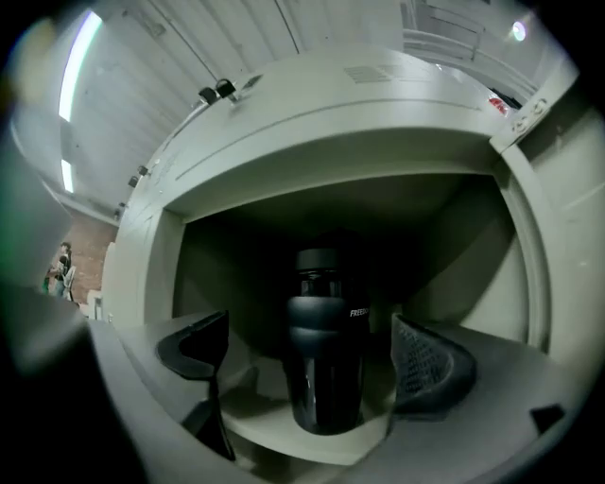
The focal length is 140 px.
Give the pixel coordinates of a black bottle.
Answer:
(326,353)

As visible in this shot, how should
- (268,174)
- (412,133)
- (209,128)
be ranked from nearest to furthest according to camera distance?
(412,133)
(268,174)
(209,128)

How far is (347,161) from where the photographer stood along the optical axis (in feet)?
0.22

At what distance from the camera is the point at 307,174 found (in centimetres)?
7.4

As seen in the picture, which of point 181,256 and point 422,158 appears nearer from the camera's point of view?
point 422,158

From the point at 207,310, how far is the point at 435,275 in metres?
0.32

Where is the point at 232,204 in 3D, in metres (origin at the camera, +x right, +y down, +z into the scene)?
(-0.053, -0.028, 0.096)

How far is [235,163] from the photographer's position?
7.5 centimetres

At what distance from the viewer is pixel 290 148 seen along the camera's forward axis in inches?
2.53

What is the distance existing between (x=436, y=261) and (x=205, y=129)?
383 mm

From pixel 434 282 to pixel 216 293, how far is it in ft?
1.02

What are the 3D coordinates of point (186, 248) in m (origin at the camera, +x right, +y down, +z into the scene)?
(-0.115, 0.005, 0.116)

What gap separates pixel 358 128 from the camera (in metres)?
0.06

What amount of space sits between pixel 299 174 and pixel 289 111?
54 millimetres

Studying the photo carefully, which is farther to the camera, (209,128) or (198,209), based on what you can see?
(209,128)

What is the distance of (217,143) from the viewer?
0.10 metres

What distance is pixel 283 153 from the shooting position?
0.218 ft

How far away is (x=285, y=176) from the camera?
0.251ft
